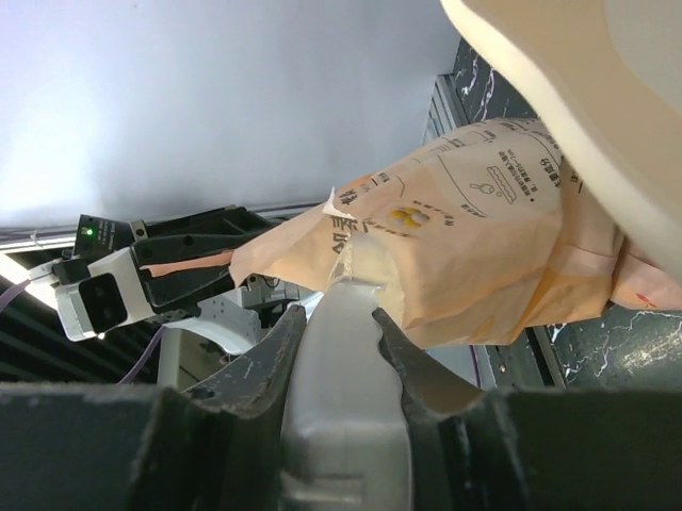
Answer this for the image: pixel (438, 19) closer to the camera than pixel (289, 178)?
[A] Yes [B] No
Answer: [A] Yes
I want to know how far pixel (475, 364) is from the camera.
[A] 615 mm [B] 435 mm
Answer: [A] 615 mm
Estimate the distance between the camera and pixel (382, 64).
[A] 338 mm [B] 1168 mm [C] 182 mm [D] 629 mm
Answer: [D] 629 mm
Pixel (166, 260) is how far from the camera?
[A] 1334 mm [B] 155 mm [C] 317 mm [D] 651 mm
Answer: [C] 317 mm
how far between pixel (438, 19) and pixel (494, 65)
[A] 1055 mm [B] 249 mm [C] 513 mm
Answer: [C] 513 mm
Estimate the distance between the camera and pixel (494, 65).
[A] 143 mm [B] 227 mm [C] 361 mm [D] 573 mm
Answer: [A] 143 mm
Distance from pixel (558, 279) to pixel (475, 364)?
[A] 408 mm [B] 694 mm [C] 240 mm [D] 1179 mm
Answer: [A] 408 mm
Find the distance between pixel (382, 64) and pixel (166, 260).
[A] 255 mm [B] 138 mm [C] 471 mm
Answer: [C] 471 mm
